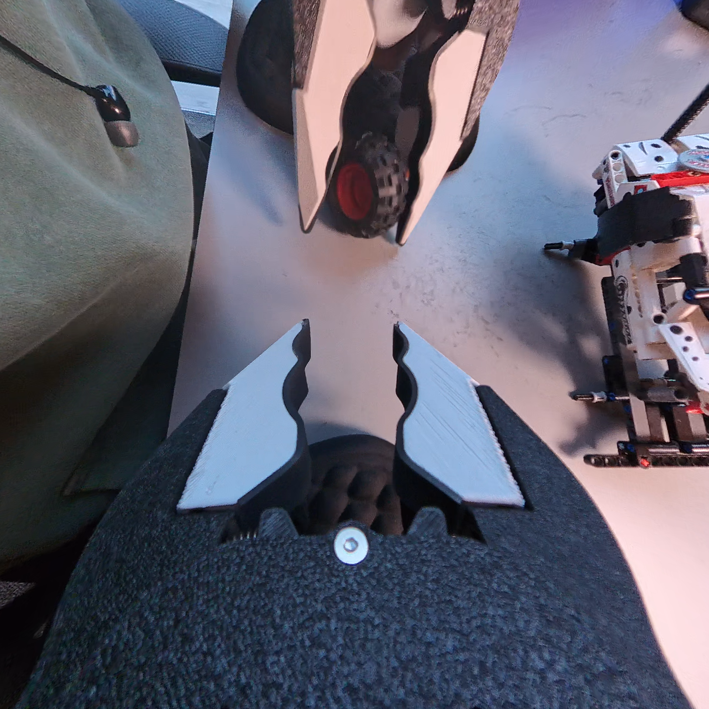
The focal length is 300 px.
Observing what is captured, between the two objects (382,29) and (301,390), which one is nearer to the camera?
(301,390)

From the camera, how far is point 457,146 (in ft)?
0.55

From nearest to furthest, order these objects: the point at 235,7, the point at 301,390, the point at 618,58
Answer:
the point at 301,390
the point at 235,7
the point at 618,58

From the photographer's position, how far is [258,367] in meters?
0.10

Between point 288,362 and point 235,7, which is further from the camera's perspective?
point 235,7

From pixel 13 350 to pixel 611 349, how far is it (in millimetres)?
333

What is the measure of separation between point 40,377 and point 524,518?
0.535ft

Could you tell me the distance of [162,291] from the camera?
147 millimetres

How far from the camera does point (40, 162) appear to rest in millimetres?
97

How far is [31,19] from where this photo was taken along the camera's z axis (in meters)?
0.10

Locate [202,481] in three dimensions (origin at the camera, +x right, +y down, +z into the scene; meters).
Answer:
(-0.034, 0.028, 0.066)

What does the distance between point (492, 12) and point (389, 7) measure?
0.05 m

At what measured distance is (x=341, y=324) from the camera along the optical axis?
0.19m

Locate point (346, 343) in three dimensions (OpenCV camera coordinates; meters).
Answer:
(-0.005, -0.007, 0.188)

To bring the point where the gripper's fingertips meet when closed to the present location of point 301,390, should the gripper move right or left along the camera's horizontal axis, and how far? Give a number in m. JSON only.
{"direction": "left", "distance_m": 0.019}

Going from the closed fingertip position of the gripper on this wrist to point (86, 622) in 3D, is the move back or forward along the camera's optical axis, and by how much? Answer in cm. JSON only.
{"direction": "back", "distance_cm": 10.7}

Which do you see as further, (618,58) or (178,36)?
(618,58)

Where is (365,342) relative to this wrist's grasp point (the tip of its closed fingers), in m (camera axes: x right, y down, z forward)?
(0.007, 0.007, 0.038)

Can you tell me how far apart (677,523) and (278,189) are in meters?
0.35

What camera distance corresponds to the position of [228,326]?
0.578 ft

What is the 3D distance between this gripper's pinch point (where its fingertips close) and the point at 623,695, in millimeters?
133

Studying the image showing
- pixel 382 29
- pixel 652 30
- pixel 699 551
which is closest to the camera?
pixel 382 29

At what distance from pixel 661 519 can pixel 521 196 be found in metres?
0.26

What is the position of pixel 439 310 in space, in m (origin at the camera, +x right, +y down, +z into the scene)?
(0.059, -0.031, 0.206)

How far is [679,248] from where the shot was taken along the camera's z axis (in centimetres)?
14.7

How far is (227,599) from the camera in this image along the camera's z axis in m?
0.04

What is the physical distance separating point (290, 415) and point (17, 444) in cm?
11.3
